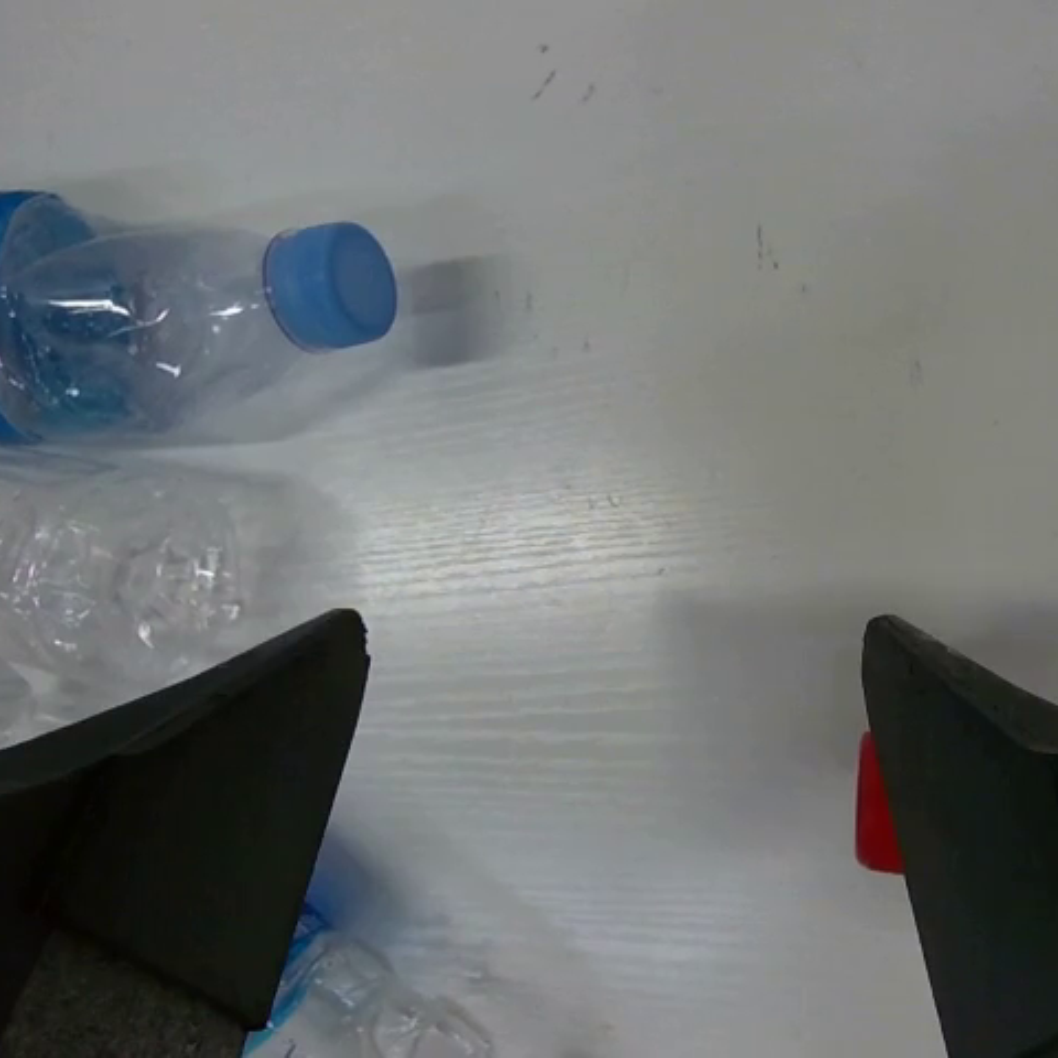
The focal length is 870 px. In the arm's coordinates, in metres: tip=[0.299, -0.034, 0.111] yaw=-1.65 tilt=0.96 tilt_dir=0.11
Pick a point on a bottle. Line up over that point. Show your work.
Bottle: at (67, 329)
Spot straight below the gripper: (714, 613)
Error right in the image: about -0.185 m
Error up in the image: about 0.083 m
Image right, in the arm's axes = (cos(yaw), sin(yaw)) = (cos(-1.65), sin(-1.65)) = (-0.079, -0.997)
Image up, in the arm's axes = (-sin(yaw), cos(yaw)) = (0.997, -0.079)
Move = error right * image right + error up * image up = -0.185 * (-0.079, -0.997) + 0.083 * (0.997, -0.079) = (0.097, 0.178) m
New position = tip + move = (0.299, -0.034) + (0.097, 0.178) = (0.396, 0.144) m
Length of the move = sqrt(0.097^2 + 0.178^2) = 0.203 m
Lined up before moving (within 0.02 m)? 0.203 >= 0.02, so no
